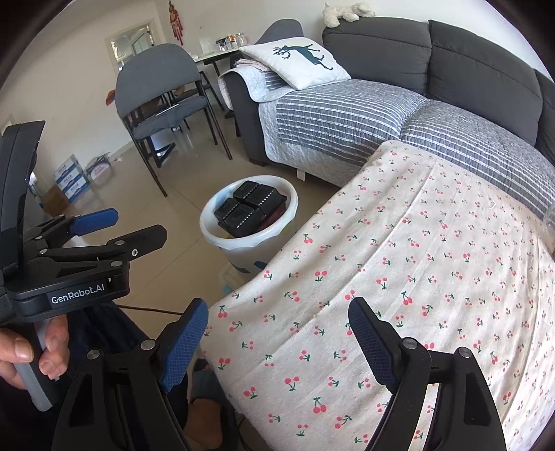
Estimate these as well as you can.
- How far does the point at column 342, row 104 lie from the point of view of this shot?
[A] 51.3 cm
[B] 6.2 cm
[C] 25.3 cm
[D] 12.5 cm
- A
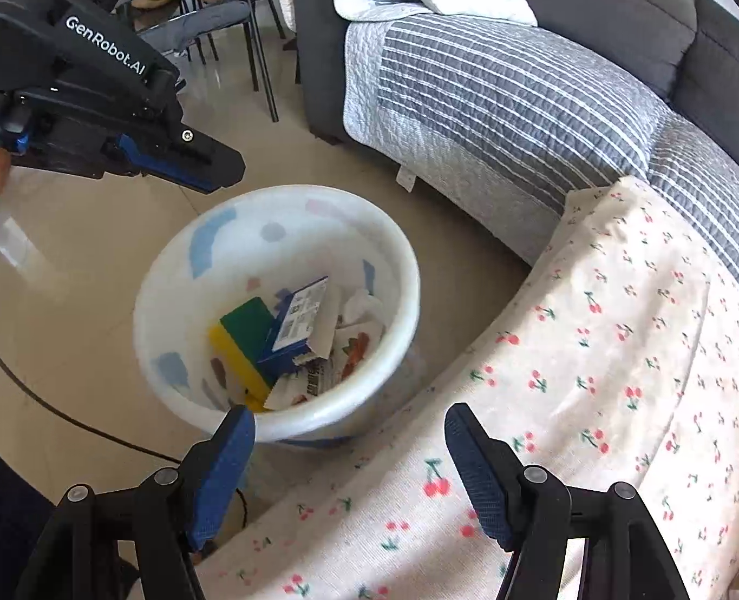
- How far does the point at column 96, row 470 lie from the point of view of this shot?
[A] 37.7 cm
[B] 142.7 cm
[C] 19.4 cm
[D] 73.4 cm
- A
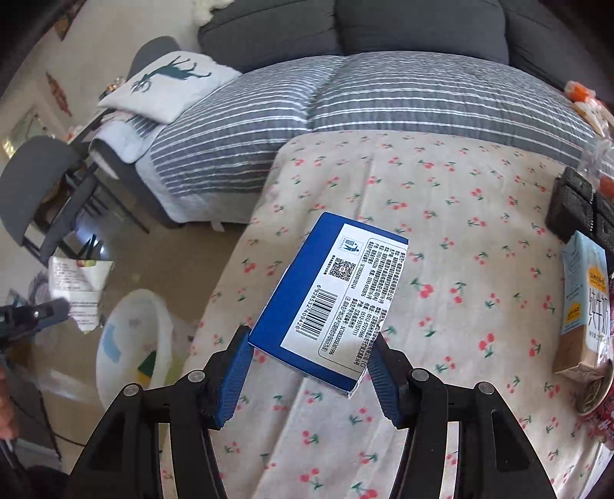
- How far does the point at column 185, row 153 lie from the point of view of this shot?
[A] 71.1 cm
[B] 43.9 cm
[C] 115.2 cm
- B
